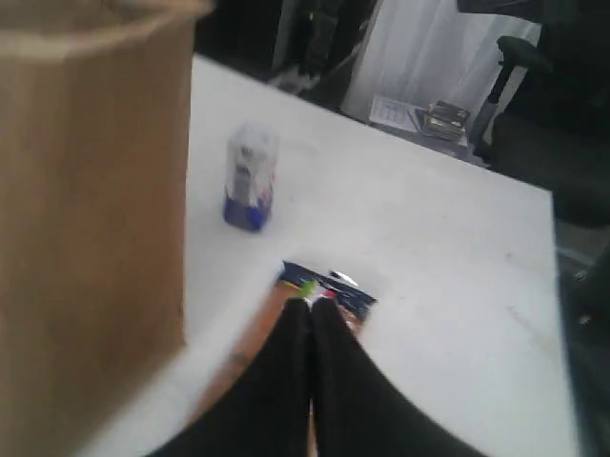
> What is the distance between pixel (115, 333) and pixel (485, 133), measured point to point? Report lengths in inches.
52 in
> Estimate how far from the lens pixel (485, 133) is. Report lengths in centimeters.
The depth is 141 cm.
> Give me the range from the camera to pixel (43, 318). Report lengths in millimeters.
251 mm.
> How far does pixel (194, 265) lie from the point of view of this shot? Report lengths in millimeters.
Looks like 467 mm.
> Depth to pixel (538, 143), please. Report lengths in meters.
1.28 m from the camera.
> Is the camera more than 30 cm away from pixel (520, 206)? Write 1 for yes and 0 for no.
1
